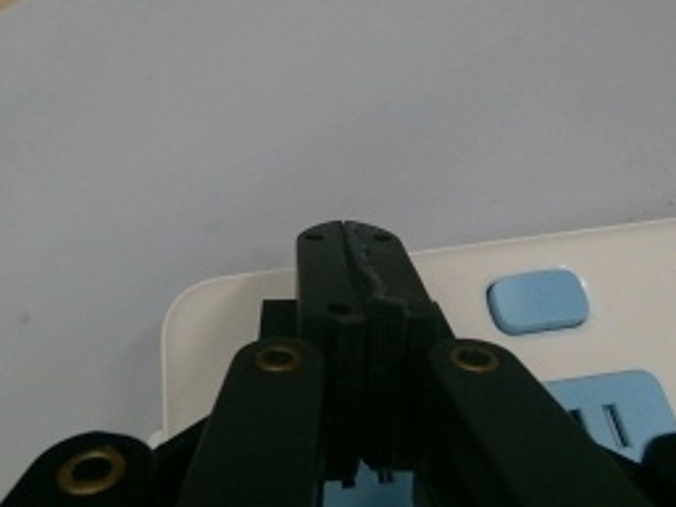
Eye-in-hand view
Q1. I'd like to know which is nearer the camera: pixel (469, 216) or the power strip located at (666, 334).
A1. power strip located at (666, 334)

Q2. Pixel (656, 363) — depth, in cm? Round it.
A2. 11

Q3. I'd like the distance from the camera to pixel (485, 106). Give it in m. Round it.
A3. 0.18

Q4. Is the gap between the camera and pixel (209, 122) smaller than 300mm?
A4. yes

